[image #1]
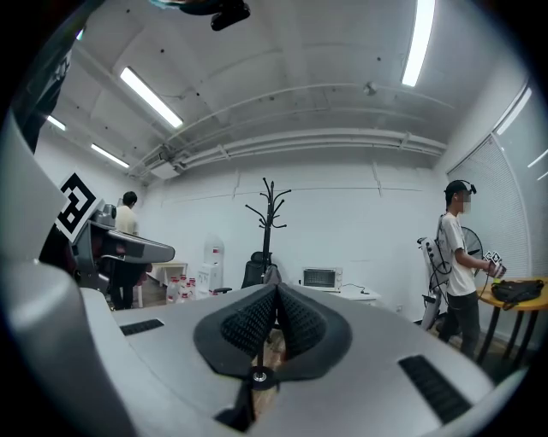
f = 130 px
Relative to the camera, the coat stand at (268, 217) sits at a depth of 1.1 m.
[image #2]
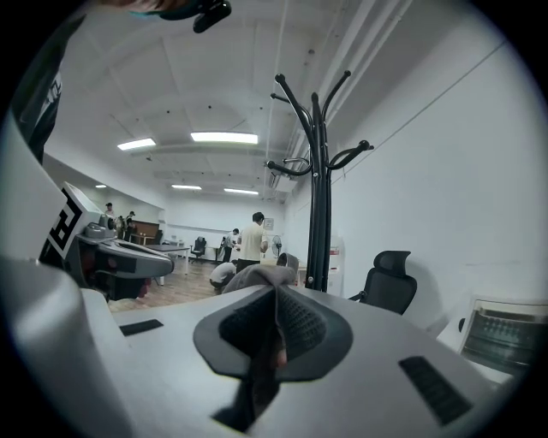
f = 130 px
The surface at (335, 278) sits 1.5 m from the camera.
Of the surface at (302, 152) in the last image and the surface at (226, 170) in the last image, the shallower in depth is the surface at (302, 152) in the last image.
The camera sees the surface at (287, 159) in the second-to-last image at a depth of 2.4 m.
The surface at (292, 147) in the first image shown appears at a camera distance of 1.9 m.
